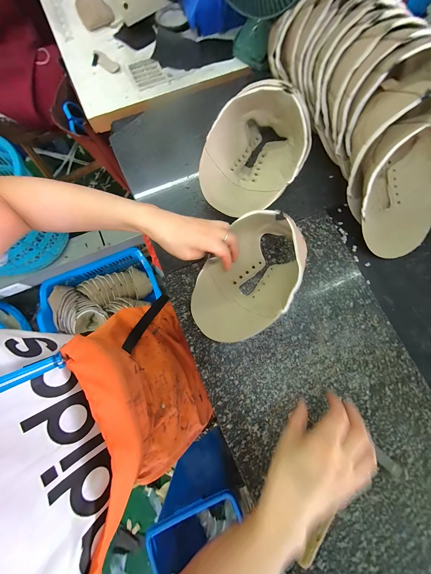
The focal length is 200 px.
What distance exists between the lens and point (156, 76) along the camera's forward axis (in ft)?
1.533

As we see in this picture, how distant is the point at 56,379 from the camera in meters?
0.195

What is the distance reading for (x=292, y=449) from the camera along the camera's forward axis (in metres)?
0.228

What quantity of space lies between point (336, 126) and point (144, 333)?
531 mm

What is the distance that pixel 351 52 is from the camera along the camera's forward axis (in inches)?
11.45

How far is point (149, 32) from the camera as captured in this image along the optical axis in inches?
18.53

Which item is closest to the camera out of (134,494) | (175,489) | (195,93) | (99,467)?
(99,467)

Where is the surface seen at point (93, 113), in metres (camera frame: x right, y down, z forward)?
(-0.276, -0.394, 0.449)

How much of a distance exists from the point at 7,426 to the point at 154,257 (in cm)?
49.2

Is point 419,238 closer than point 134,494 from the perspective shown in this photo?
Yes

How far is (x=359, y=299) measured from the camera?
0.362m

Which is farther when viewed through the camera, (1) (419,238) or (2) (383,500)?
(1) (419,238)

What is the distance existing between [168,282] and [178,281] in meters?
0.017

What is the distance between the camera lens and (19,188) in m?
0.250

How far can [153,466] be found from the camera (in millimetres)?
364

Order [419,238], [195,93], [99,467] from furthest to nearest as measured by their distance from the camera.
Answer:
1. [195,93]
2. [419,238]
3. [99,467]

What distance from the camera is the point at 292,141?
0.365 meters

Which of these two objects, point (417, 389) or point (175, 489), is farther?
point (175, 489)

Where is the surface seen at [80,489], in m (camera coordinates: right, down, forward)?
(-0.118, 0.177, 0.173)

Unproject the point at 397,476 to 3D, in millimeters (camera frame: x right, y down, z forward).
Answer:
(263, 274, 287)

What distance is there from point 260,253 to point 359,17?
35.6 cm

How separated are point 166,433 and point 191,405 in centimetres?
6.6

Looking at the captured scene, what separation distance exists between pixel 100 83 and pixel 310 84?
1.512 feet
